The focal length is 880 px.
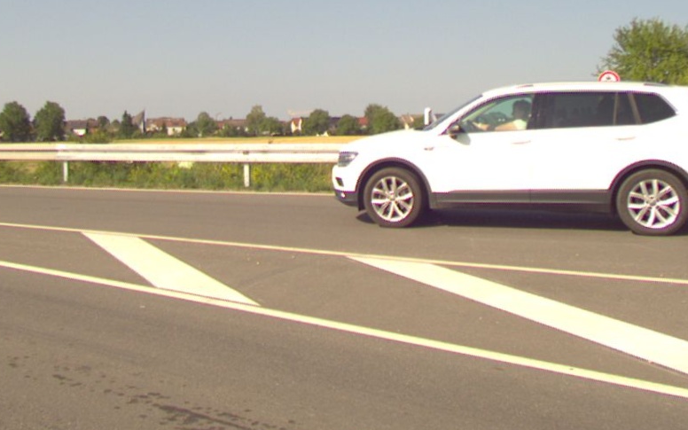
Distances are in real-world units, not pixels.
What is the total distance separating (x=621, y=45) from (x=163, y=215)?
58.6 m

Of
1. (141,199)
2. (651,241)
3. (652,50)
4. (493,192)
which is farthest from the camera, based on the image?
(652,50)

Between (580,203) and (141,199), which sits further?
(141,199)

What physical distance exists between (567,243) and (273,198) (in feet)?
19.1

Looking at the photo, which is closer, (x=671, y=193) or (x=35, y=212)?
(x=671, y=193)

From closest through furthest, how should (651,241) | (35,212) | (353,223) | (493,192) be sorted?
(651,241) < (493,192) < (353,223) < (35,212)

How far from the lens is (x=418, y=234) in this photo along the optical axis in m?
9.88

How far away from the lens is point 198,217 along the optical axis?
37.5 feet

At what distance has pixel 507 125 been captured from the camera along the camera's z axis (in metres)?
10.1

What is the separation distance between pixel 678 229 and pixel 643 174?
95 centimetres

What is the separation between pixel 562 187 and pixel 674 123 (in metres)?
1.57

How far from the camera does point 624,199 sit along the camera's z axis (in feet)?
31.7

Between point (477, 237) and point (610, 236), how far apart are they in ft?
4.47

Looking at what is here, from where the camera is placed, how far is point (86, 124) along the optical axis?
38052mm

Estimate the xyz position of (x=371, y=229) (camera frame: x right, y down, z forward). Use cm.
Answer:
(29, 14, 1049)

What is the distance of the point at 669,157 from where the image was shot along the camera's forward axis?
945 cm

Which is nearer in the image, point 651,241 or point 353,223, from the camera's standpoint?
point 651,241

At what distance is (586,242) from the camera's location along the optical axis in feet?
30.7

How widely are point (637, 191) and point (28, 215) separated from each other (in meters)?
7.79

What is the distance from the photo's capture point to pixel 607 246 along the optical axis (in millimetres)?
9023

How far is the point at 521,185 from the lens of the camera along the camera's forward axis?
9886mm

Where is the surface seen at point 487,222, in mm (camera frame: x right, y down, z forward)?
(1563, 64, 10049)

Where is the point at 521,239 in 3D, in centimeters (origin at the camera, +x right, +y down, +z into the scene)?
(182, 23, 949)
